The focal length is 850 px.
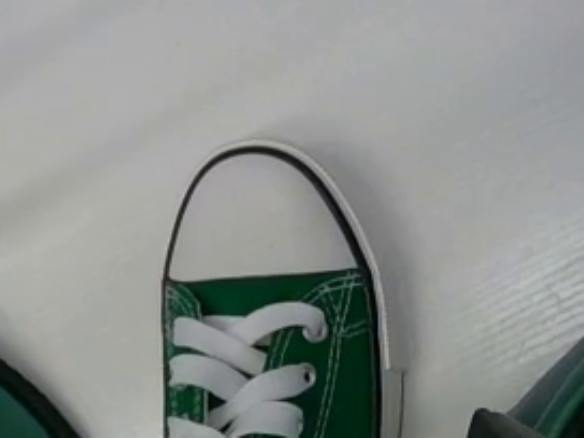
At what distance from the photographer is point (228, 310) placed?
0.964ft

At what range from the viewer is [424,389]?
0.317 metres

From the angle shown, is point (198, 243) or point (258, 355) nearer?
point (258, 355)

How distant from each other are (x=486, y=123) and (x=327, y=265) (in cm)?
8.8

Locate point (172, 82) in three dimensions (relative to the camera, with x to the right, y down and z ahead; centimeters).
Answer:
(-5.2, -5.8, 37.5)

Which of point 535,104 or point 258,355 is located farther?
point 535,104

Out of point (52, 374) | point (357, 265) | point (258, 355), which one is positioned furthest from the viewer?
point (52, 374)

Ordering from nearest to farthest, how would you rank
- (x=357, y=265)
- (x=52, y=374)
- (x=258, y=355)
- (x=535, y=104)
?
1. (x=258, y=355)
2. (x=357, y=265)
3. (x=535, y=104)
4. (x=52, y=374)

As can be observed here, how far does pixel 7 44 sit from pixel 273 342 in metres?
0.212

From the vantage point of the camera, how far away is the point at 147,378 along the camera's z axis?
1.137 feet

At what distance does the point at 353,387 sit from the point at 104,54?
19.4 centimetres

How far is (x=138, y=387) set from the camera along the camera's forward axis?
1.138ft

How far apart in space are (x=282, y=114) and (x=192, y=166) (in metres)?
0.044

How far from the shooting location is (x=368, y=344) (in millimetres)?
298

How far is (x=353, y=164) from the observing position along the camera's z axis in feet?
1.132

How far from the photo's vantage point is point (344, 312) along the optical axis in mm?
297

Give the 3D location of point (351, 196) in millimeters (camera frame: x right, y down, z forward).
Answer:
(23, -8, 342)

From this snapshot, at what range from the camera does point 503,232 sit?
1.060 feet

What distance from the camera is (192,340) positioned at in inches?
11.31

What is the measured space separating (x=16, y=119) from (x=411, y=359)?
21.1cm

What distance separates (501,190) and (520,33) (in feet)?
0.203

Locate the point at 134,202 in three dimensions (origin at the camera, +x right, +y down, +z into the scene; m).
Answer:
(-0.068, -0.006, 0.367)
